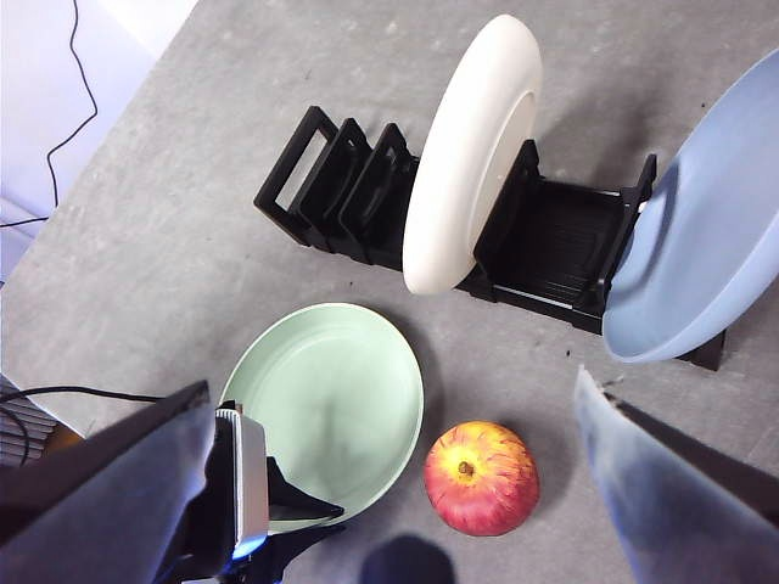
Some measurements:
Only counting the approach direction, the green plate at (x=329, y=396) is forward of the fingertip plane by 29.8 centimetres.
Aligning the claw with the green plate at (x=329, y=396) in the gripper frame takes 6.0 centimetres to the left and 18.7 centimetres down.
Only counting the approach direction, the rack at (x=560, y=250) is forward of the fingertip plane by 31.3 centimetres.
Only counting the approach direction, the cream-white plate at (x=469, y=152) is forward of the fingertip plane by 20.2 centimetres.
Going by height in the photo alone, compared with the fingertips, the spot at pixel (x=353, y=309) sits higher.
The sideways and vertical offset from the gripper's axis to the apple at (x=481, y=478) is 5.2 centimetres to the right and 16.3 centimetres down.
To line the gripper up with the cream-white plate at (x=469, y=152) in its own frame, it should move 4.0 centimetres to the right and 3.3 centimetres up.
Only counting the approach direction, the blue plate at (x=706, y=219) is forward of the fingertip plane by 23.4 centimetres.
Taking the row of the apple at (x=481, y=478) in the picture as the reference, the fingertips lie above it.
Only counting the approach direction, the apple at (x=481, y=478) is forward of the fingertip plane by 16.4 centimetres.
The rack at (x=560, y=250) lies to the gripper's right.
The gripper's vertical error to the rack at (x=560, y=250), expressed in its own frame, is 5.9 centimetres down.
